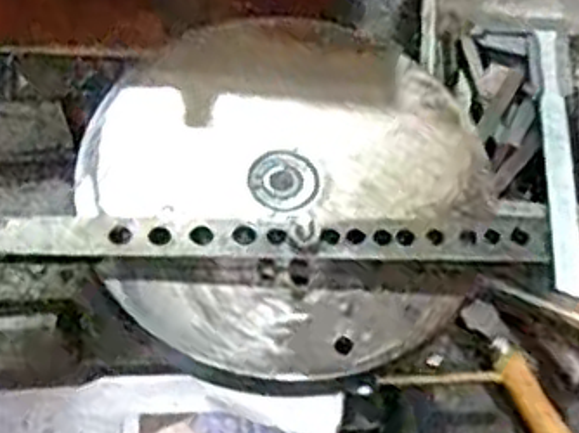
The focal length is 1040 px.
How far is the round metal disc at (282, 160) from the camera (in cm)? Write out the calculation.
Edge pixels: (72, 198), (492, 198)
True size ≈ 19.5 cm
Size in the image = 492 - 72 = 420 px
Distance = focal length * true size / size in the image = 1040 * 19.5 / 420 = 48.3 cm
